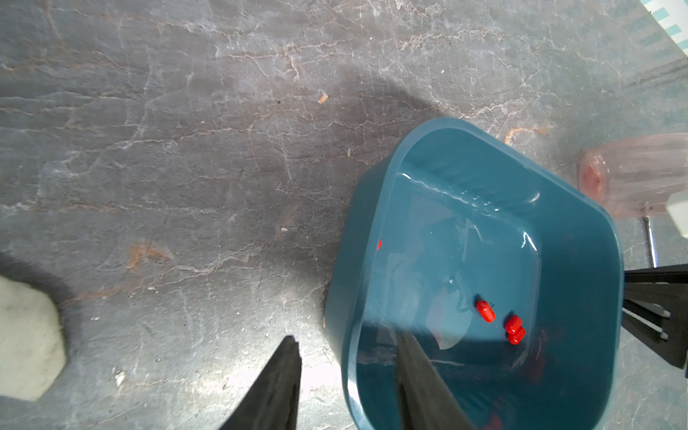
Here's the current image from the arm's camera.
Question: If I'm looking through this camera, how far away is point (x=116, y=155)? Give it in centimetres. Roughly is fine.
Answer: 13 centimetres.

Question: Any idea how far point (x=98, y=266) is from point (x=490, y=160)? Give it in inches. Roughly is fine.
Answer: 9 inches.

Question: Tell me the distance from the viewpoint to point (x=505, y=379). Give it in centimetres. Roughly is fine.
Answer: 23 centimetres.

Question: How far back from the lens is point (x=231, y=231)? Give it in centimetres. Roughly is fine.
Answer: 15 centimetres.

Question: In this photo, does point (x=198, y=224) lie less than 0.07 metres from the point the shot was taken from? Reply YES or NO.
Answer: NO.

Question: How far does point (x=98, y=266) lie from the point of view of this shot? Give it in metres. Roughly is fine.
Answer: 0.12 metres.

